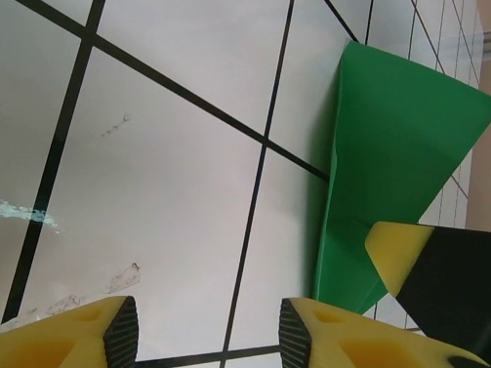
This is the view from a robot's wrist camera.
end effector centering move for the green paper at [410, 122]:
right 0.118 m / up 0.000 m
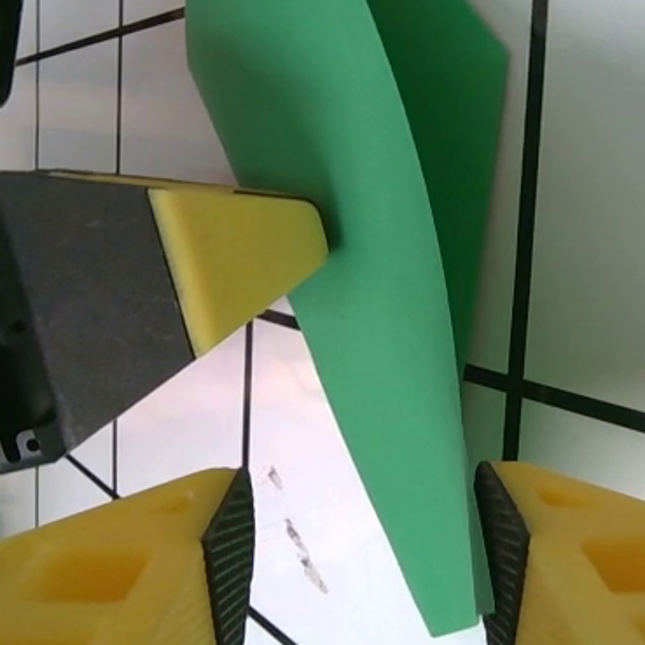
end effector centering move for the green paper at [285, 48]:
left 0.018 m / up 0.040 m
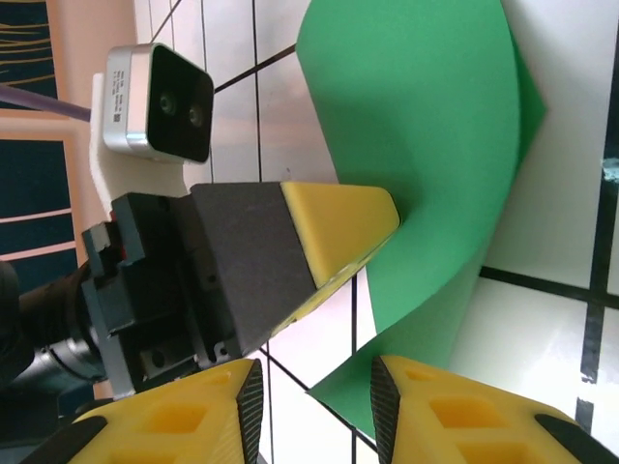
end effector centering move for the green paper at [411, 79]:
right 0.035 m / up 0.061 m
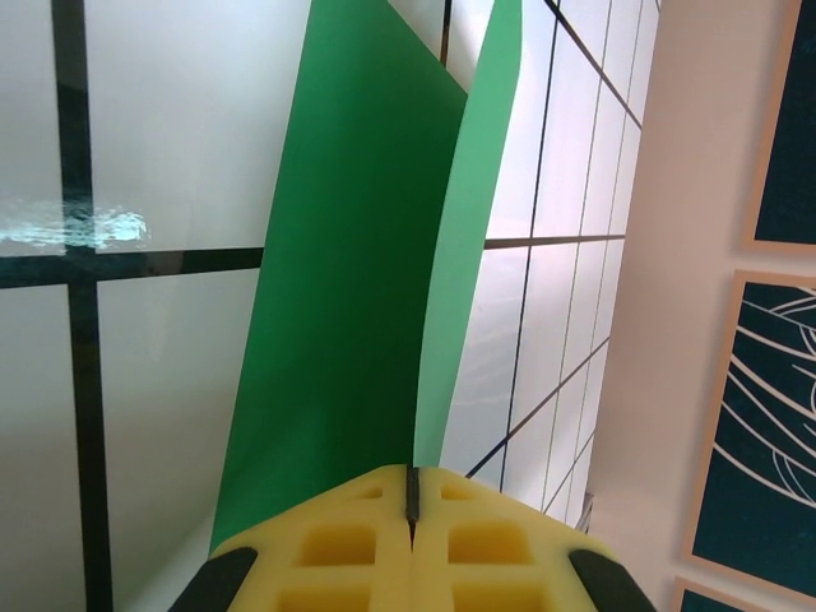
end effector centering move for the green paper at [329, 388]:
left 0.018 m / up 0.008 m
